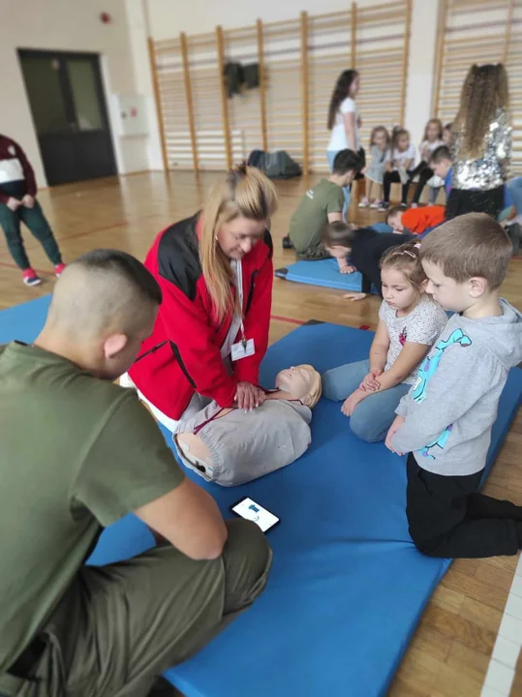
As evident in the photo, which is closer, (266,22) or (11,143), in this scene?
(11,143)

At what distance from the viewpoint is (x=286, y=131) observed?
362 inches

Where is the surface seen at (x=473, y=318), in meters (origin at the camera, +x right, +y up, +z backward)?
(0.52, 0.07, -1.21)

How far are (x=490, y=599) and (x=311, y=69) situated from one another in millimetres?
8881

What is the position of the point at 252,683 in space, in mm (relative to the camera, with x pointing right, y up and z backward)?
(-20, -755, -1110)

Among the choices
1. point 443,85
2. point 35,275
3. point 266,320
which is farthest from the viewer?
point 443,85

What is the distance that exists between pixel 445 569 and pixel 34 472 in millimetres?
1141

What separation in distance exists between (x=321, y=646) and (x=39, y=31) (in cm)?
1028

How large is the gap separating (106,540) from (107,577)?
1.58ft

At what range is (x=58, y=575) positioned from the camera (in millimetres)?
899

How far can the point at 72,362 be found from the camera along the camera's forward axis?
89 centimetres

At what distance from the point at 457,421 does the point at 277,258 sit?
3.16 m

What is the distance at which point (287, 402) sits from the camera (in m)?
1.93

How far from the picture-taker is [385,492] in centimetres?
164

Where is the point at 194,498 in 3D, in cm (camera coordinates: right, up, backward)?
(-12, -27, -90)

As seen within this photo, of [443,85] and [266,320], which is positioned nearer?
[266,320]

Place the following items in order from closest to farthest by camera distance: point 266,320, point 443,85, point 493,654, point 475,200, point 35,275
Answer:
point 493,654 < point 266,320 < point 475,200 < point 35,275 < point 443,85

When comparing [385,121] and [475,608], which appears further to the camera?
[385,121]

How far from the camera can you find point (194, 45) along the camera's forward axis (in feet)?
31.0

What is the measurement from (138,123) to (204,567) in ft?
36.2

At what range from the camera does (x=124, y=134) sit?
1025 cm

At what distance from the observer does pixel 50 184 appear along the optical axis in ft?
30.5

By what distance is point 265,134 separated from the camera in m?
9.24
